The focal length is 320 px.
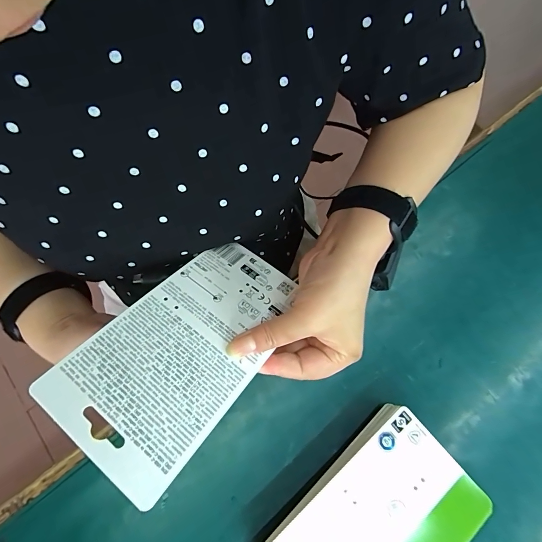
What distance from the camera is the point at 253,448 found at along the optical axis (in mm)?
298

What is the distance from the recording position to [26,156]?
182 millimetres

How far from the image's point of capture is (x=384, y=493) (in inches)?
10.50

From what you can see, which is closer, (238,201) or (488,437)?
(238,201)

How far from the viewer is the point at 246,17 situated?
164 millimetres

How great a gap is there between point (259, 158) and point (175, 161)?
5.7cm

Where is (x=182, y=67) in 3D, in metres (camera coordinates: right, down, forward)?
(-0.047, -0.108, 0.166)

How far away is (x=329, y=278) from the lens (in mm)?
221

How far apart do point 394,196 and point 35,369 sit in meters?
1.237

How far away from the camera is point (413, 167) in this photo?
0.883 ft

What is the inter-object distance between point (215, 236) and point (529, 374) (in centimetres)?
33.3

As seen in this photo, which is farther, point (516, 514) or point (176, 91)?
point (516, 514)

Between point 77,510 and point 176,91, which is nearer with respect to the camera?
point 176,91

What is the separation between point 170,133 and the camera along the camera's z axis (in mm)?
188

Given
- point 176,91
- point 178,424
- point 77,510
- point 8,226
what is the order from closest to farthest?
point 176,91 < point 178,424 < point 8,226 < point 77,510

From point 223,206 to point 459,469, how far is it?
0.958 feet

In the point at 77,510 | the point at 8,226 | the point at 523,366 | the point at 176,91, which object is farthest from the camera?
the point at 523,366

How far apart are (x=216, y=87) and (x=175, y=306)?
0.150 meters

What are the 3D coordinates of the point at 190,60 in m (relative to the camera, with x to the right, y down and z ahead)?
(-0.042, -0.111, 0.166)

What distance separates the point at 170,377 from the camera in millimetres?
210

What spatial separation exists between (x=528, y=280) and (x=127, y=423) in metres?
0.415

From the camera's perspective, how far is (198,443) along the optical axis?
0.634 feet

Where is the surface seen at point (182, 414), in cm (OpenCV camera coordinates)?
(-5.5, 8.8, 20.0)
